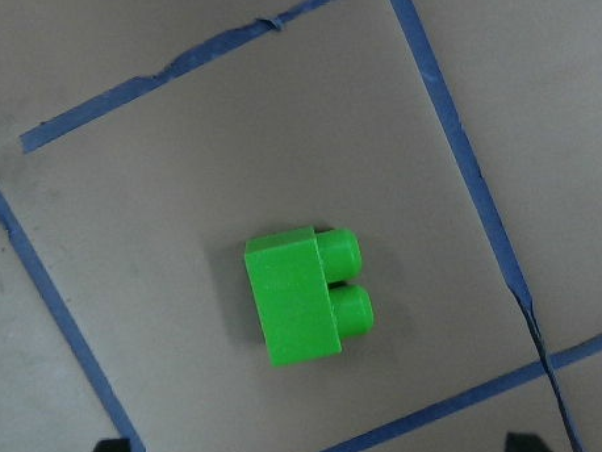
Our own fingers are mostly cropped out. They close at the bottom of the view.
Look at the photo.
- Measured only along the gripper's pointing direction, how far away from the fingertips is the green block at [300, 296] (cm)? Tell me briefly.
- 15.2 cm forward.
